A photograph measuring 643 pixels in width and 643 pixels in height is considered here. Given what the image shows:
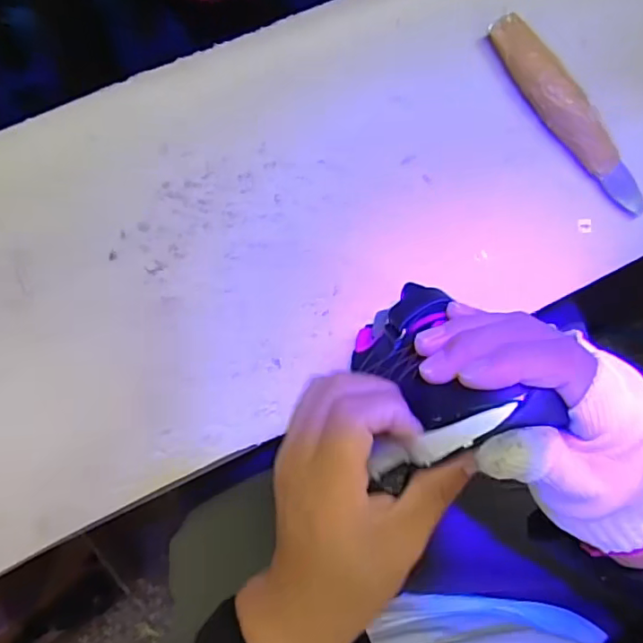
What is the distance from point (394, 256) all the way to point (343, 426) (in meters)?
0.16

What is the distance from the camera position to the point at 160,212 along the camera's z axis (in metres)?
0.37

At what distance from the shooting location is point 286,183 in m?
0.38

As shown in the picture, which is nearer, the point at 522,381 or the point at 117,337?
the point at 522,381

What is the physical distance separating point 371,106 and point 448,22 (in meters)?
0.09

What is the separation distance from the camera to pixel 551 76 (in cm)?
36.2

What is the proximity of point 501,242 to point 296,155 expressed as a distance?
0.16 m

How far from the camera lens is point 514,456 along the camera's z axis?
22.0 cm

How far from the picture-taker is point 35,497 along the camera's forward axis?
369 millimetres

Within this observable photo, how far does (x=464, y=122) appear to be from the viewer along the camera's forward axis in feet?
1.26

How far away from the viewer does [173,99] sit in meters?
0.38

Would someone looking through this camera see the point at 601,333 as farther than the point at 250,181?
Yes

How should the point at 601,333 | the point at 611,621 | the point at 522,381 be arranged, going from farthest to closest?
the point at 601,333
the point at 611,621
the point at 522,381

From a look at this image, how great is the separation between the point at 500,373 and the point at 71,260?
0.916 ft

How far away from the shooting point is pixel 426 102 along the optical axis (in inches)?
15.24

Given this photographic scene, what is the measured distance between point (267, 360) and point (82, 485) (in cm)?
13.8

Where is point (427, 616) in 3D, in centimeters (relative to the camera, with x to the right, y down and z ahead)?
(8.1, 22.0, 41.8)

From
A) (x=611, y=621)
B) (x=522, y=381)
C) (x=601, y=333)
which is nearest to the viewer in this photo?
(x=522, y=381)

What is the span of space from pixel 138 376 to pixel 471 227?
0.808 feet

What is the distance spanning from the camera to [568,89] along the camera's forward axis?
0.36 meters

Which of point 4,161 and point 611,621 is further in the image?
point 611,621

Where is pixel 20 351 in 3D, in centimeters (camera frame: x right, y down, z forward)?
(-18.9, 1.8, 37.5)

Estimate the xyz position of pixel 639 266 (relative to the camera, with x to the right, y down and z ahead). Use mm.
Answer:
(615, -106, 1017)
